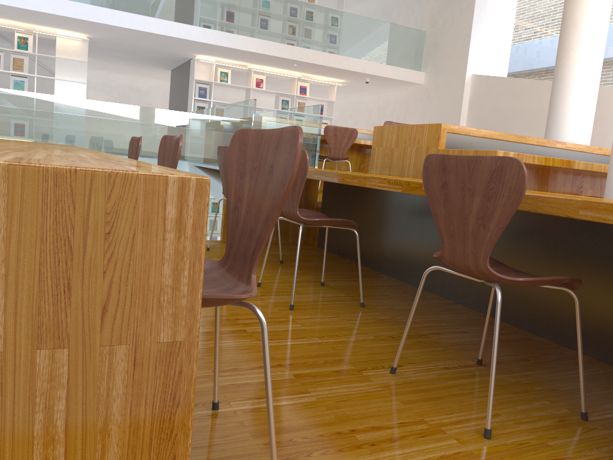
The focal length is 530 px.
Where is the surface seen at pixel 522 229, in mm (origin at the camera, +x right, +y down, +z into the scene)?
(956, -1, 2346)

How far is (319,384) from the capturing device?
60.5 inches

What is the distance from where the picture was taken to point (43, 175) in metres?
0.42

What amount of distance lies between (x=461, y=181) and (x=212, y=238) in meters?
8.88

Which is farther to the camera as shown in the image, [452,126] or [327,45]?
[327,45]

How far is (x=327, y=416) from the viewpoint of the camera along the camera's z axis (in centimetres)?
135

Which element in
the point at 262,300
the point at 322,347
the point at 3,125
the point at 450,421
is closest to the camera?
the point at 450,421

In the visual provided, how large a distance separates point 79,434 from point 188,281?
0.53 feet

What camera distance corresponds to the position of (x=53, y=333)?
0.44 meters

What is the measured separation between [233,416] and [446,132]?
2.44 metres

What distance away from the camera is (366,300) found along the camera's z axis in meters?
2.59

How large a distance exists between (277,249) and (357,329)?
181cm

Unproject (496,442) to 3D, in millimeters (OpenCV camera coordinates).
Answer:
(464, 518, 1297)

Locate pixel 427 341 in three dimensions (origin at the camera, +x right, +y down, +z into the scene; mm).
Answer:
(462, 428, 2034)

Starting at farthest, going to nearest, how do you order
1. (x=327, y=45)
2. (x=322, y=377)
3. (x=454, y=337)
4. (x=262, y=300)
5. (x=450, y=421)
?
(x=327, y=45) → (x=262, y=300) → (x=454, y=337) → (x=322, y=377) → (x=450, y=421)

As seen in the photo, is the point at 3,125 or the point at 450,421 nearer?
the point at 450,421

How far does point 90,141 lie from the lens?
11.3 feet

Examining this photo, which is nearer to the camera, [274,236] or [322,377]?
[322,377]

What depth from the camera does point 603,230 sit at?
6.58 feet

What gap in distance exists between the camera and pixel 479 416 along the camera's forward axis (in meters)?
1.43

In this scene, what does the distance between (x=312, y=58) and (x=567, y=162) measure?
260 inches

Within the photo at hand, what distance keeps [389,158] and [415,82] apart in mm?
6787

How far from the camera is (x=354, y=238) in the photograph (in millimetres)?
3637
